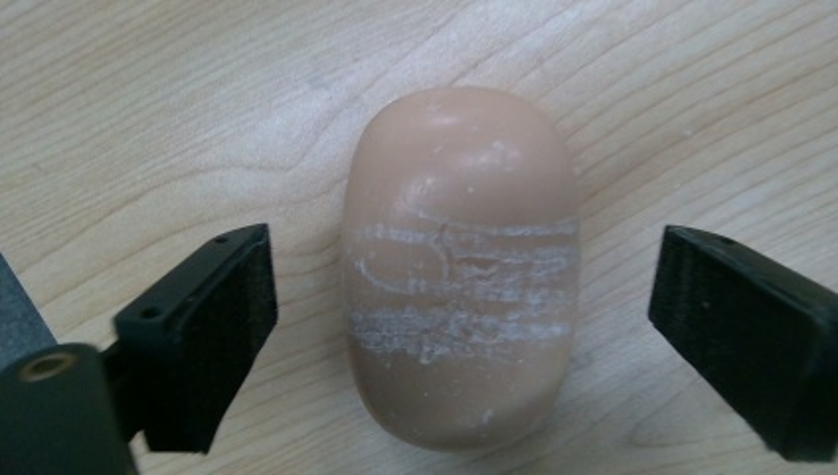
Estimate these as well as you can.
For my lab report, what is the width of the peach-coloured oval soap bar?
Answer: 5.4 cm
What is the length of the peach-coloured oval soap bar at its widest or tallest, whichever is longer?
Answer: 8.6 cm
